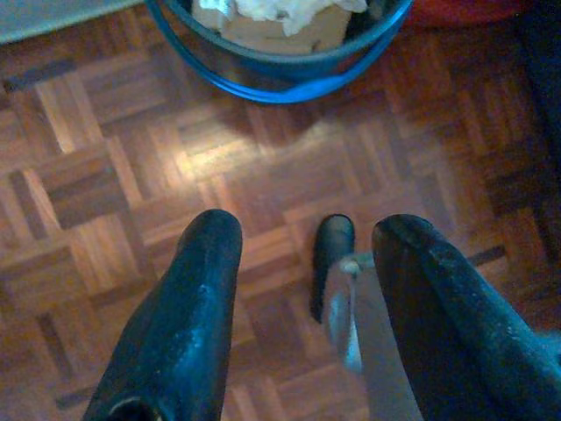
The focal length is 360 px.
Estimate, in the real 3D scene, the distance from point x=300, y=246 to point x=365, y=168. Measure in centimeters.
It's about 18.1 centimeters.
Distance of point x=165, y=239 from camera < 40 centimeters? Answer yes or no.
No.
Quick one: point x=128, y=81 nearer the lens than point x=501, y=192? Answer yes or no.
Yes.
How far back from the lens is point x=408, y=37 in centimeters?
Approximately 62.3 centimeters.
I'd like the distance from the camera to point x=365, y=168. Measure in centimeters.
63.6 centimeters.
